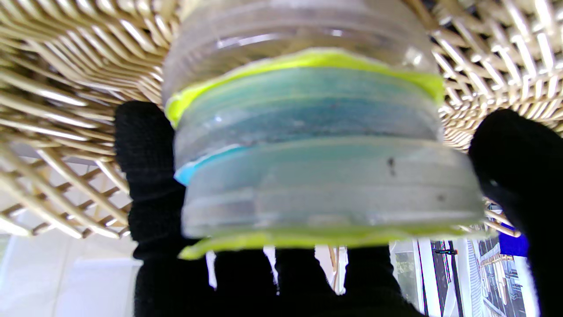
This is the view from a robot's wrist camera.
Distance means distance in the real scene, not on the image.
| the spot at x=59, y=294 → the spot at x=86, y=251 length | 4.6 cm |
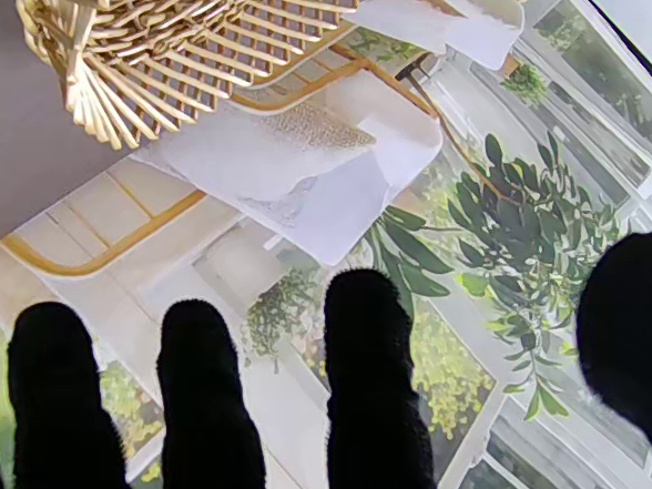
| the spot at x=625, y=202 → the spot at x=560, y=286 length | 32.2 cm |
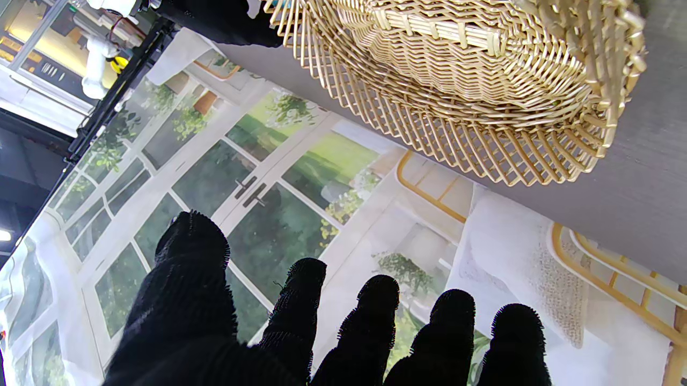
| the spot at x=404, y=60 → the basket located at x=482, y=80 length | 8.2 cm |
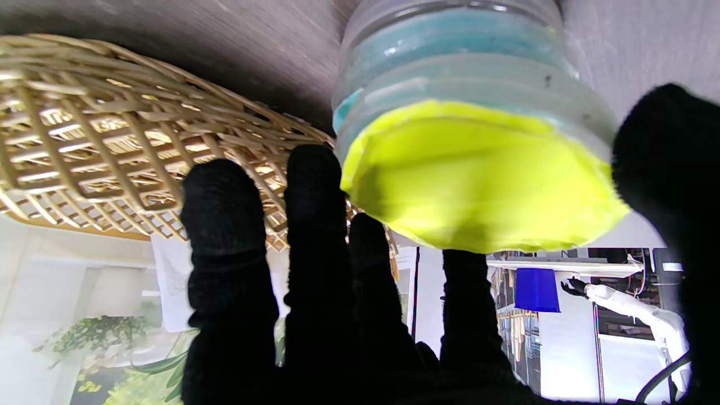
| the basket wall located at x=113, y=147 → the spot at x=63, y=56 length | 4.9 cm |
